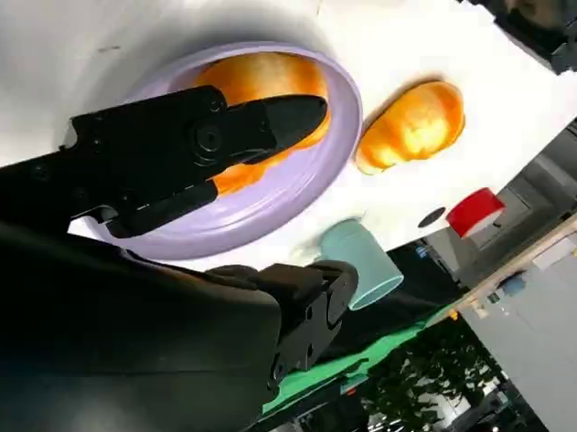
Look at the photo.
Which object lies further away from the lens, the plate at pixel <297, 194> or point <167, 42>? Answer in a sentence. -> In this photo, of the plate at pixel <297, 194> and point <167, 42>, the more distant one is the plate at pixel <297, 194>.
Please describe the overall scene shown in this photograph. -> A black robotic gripper reaches over a white surface on which household and food items have been placed. Golden-brown bread lies both in a purple dish and directly on the surface, with a pale blue-green cup and a red object nearby. A cluttered room, including green material and foliage, is visible towards the lower right.
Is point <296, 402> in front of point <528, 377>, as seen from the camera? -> Yep.
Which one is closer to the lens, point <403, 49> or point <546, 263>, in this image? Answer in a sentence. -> Of point <403, 49> and point <546, 263>, the lower depth value goes to point <403, 49>.
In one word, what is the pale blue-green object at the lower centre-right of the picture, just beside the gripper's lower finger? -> Cup
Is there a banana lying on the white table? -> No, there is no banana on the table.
